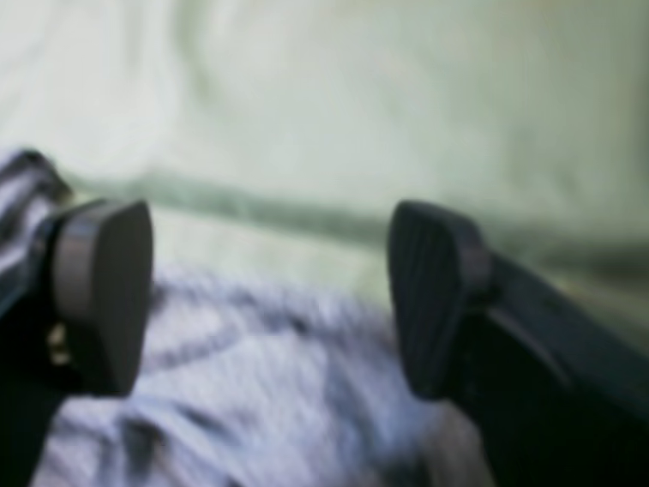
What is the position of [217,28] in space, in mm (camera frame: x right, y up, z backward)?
(-66, 130, -284)

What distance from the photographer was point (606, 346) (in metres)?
0.068

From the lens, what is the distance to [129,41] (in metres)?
0.304

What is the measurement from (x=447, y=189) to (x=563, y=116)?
0.167 feet

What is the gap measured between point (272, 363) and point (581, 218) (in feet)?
0.435

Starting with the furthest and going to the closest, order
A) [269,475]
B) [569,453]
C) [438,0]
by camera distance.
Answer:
[438,0], [269,475], [569,453]

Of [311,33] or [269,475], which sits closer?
[269,475]

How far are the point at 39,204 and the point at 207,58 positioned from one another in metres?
0.130

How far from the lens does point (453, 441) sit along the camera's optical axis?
16.8cm

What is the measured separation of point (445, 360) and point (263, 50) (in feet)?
0.745

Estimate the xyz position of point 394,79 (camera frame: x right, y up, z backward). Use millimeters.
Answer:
(32, 78, -233)

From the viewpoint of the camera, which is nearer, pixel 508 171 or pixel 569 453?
pixel 569 453

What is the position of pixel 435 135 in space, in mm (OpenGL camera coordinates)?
(47, 47, -216)

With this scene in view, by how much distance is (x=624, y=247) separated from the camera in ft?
0.609

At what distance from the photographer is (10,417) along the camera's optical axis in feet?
0.216

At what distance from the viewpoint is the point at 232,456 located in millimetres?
179

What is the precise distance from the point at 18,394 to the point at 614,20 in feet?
0.807

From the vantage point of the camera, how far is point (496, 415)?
78 mm

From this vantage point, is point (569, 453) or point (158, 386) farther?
point (158, 386)

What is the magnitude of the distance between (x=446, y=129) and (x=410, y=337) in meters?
0.140

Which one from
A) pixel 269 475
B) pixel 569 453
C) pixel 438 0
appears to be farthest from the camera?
pixel 438 0

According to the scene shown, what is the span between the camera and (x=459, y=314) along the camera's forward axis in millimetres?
81

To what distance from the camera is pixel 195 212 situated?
0.232 m
